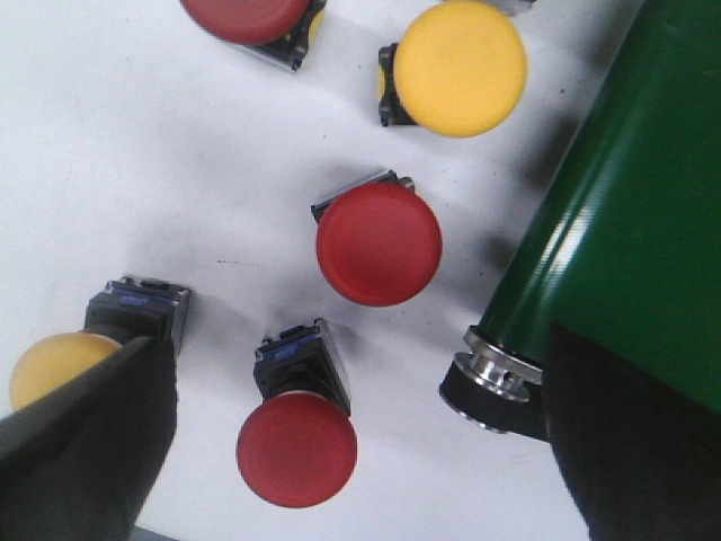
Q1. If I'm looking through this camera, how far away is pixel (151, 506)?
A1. About 256 mm.

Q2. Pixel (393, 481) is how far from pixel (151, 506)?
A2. About 112 mm.

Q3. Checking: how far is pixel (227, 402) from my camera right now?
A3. About 250 mm.

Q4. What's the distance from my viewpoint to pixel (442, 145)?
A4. About 234 mm.

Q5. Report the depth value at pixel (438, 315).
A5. About 247 mm.

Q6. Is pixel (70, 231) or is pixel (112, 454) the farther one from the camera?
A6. Pixel (70, 231).

